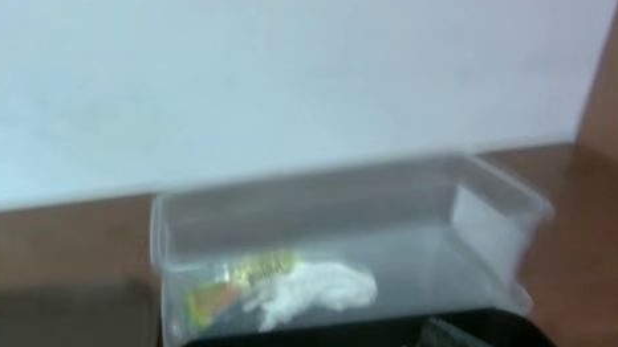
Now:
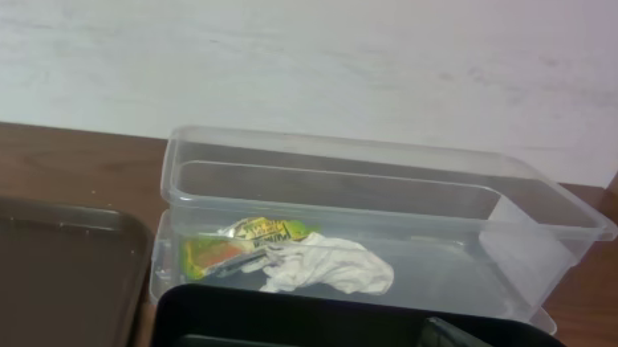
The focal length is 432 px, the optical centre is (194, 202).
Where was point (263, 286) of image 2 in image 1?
[263, 322]
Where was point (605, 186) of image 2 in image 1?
[572, 139]
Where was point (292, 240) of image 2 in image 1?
[282, 273]
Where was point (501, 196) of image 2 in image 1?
[460, 188]
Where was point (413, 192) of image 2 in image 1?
[382, 201]
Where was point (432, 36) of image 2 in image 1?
[373, 47]
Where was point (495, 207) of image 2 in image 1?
[458, 198]
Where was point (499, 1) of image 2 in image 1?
[423, 4]
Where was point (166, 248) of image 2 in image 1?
[172, 306]
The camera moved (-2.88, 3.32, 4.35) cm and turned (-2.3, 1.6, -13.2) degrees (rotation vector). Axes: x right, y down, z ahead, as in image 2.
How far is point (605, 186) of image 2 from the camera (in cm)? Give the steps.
In image 1: (572, 139)
Lens distortion: small
Corrected for the turn = (572, 139) rotated by (2.3, -1.6, 13.2) degrees = (558, 208)
Shift in x = 558 - 605 = -47 px
Pixels from centre = 558 - 194 = 364 px
Depth = (focal length * move right - pixels from centre * move ahead) / shift = (432 * (-2.88) - 364 * 4.35) / (-47) = (-1244.16 - 1583.4) / (-47) = -2827.56 / (-47) = 60.2 cm
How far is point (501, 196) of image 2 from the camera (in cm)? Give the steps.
In image 1: (460, 188)
Lens distortion: small
Corrected for the turn = (460, 188) rotated by (2.3, -1.6, 13.2) degrees = (442, 230)
Shift in x = 442 - 501 = -59 px
Pixels from centre = 442 - 194 = 248 px
Depth = (focal length * move right - pixels from centre * move ahead) / shift = (432 * (-2.88) - 248 * 4.35) / (-59) = (-1244.16 - 1078.8) / (-59) = -2322.96 / (-59) = 39.4 cm
